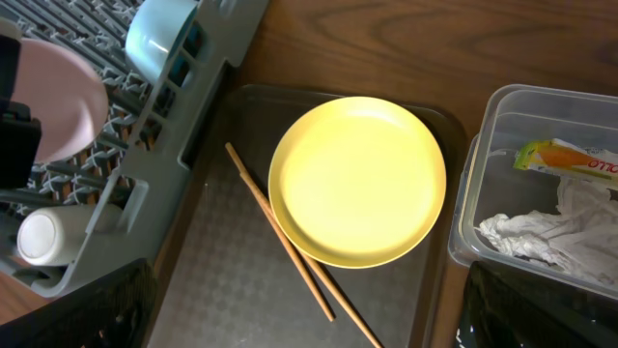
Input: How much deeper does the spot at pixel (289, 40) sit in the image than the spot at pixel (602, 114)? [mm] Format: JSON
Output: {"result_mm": 193}
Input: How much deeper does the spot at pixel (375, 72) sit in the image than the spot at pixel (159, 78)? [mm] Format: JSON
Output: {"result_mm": 53}
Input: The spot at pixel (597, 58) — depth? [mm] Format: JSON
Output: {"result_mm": 323}
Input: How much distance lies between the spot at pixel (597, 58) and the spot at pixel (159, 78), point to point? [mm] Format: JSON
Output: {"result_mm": 457}
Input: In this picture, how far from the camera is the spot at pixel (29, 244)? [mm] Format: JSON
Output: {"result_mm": 314}
